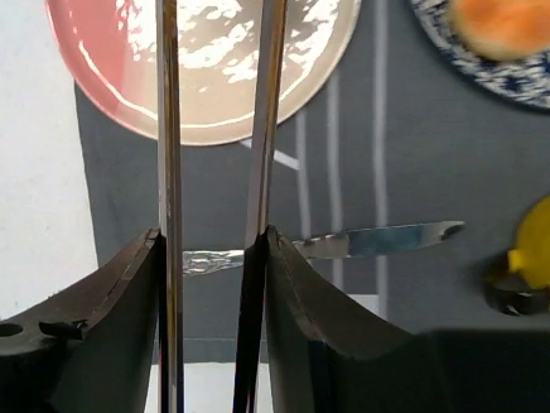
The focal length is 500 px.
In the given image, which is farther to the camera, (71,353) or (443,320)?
(443,320)

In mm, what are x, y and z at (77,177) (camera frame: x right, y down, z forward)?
(-148, -22, 359)

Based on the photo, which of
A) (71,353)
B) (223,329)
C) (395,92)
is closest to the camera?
(71,353)

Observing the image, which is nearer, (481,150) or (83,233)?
(481,150)

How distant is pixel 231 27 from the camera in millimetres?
321

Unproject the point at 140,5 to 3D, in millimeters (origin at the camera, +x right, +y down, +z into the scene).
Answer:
(-91, -135, 320)

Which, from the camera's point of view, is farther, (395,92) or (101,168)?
(101,168)

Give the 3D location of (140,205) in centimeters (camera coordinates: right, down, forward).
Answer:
(-9.9, -0.1, 35.6)

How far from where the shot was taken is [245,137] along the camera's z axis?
33.3 centimetres

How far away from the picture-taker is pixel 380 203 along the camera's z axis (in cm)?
34.5

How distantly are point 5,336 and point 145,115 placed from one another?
28.6cm

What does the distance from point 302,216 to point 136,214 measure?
0.396ft

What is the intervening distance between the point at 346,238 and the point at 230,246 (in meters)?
0.083

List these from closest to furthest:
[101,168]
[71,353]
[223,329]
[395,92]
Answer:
[71,353] < [395,92] < [101,168] < [223,329]

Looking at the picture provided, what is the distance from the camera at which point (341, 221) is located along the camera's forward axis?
1.147 ft

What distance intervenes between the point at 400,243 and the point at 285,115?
119 millimetres

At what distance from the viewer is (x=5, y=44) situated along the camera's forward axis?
339mm

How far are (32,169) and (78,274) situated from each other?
0.088 meters

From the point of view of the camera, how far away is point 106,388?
75 mm

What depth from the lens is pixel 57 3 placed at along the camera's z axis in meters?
0.321

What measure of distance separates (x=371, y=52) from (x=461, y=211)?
0.123 metres

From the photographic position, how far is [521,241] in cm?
33.7

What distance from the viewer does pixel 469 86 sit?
0.325m
